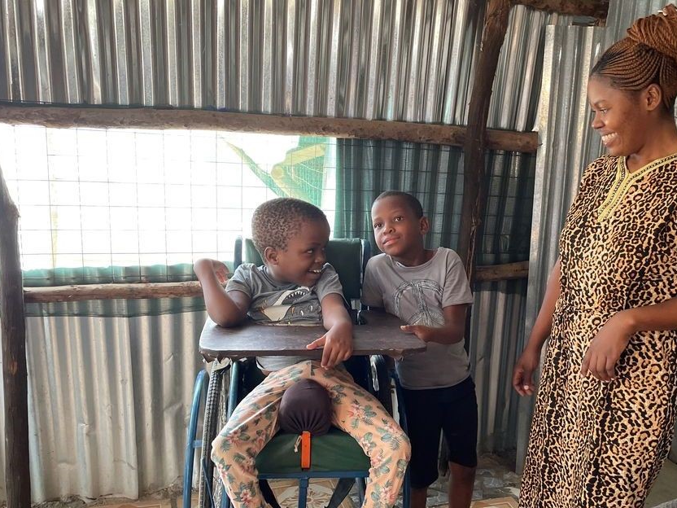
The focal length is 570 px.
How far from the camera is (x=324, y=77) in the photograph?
2.70 meters

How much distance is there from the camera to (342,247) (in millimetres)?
2363

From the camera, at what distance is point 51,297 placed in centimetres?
261

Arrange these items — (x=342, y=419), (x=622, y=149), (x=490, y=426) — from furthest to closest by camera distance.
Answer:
(x=490, y=426) → (x=342, y=419) → (x=622, y=149)

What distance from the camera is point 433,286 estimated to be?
7.02 feet

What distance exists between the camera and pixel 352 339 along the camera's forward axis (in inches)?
69.9

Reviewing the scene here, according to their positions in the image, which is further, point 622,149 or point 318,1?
point 318,1

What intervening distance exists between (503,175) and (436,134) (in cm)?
50

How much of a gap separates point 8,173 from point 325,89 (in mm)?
1431

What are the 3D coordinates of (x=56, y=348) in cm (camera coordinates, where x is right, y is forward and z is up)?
(-129, 272, -44)

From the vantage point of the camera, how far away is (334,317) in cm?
189

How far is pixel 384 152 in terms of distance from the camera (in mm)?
2838

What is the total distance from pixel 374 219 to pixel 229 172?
950mm

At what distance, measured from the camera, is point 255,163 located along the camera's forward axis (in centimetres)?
278

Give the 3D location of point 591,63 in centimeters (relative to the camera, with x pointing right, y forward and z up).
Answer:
(129, 281, 98)

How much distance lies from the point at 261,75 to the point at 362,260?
0.99 metres

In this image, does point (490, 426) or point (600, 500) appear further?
point (490, 426)

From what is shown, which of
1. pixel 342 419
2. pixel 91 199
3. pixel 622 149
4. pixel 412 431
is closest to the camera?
pixel 622 149

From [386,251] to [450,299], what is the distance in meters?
0.30

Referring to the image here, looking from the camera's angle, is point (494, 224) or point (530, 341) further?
point (494, 224)

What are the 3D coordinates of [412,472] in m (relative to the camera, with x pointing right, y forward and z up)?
(0.30, 2.24, -0.87)

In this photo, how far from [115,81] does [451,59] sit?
157cm

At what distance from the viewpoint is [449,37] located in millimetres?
2792
